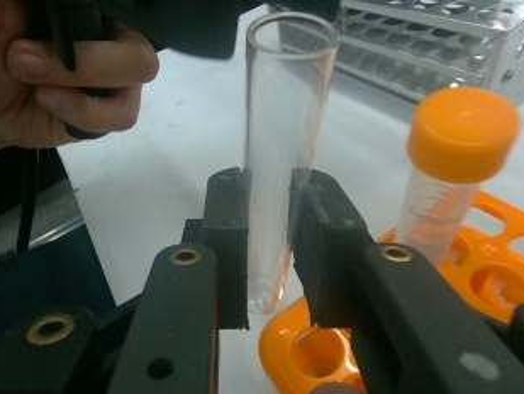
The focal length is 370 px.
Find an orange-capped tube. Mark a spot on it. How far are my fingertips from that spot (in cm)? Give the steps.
Where the fingertips would meet: at (271, 225), depth: about 11.2 cm
Orange-capped tube: at (465, 121), depth: about 7.8 cm
Forward = object depth - fingertip depth = 7.8 - 11.2 = -3.4 cm
Right of the fingertips: about 3.9 cm
Down from the fingertips: about -2.4 cm
Straight-line distance = sqrt(forward^2 + right^2 + down^2) = sqrt((-3.4)^2 + 3.9^2 + (-2.4)^2) = 5.7 cm
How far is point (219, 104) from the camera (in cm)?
36.2
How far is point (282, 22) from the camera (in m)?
0.073
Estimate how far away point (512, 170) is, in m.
0.228
